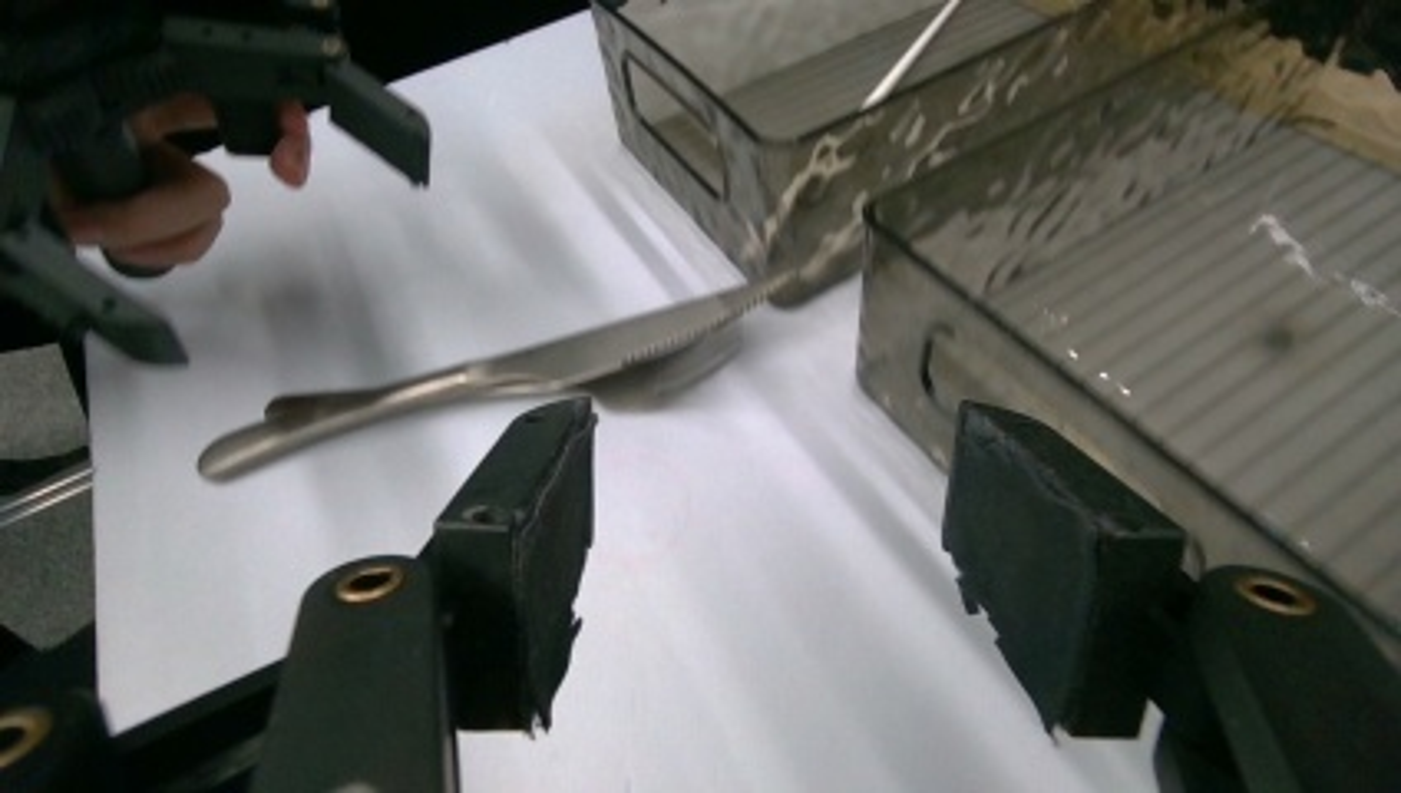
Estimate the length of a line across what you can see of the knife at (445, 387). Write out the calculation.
Actual size ≈ 21.7 cm
Edge pixels: (201, 453), (760, 303)
Size in the image = √((760 − 201)² + (453 − 303)²) = 579 px
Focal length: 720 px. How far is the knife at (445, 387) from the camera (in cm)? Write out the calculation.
Depth = focal length × actual size / size in the image = 720 × 21.7 / 579 = 27.0 cm
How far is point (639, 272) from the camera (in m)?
0.308
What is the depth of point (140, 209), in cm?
24.4
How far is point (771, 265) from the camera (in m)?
0.269
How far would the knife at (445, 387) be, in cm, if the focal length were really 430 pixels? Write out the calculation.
Depth = focal length × actual size / size in the image = 430 × 21.7 / 579 = 16.1 cm
